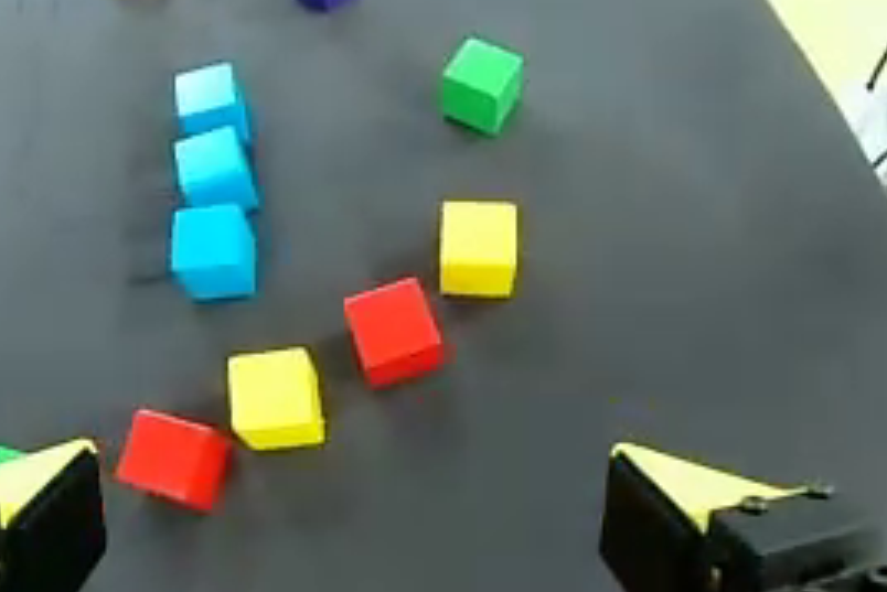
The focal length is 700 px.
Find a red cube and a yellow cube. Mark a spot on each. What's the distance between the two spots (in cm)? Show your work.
Red cube: at (395, 332), depth ≈ 26.1 cm
Yellow cube: at (276, 415), depth ≈ 24.6 cm
Difference in the image plane ≈ 5.3 cm
Depth difference = 26.1 - 24.6 = 1.5 cm
Straight-line distance = sqrt(difference in the image plane^2 + depth difference^2) = sqrt(5.3^2 + 1.5^2) = 5.5 cm
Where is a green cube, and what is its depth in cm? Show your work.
Position in the image: (484, 77)
Edges: (466, 123), (497, 46)
Size in pixels = sqrt((497 - 466)^2 + (123 - 46)^2) = 83 px
Actual size ≈ 4.1 cm
Depth = focal length * actual size / size in pixels = 700 * 4.1 / 83 = 34.6 cm
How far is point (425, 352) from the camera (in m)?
0.258
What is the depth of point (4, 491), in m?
0.081
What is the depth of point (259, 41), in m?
0.401
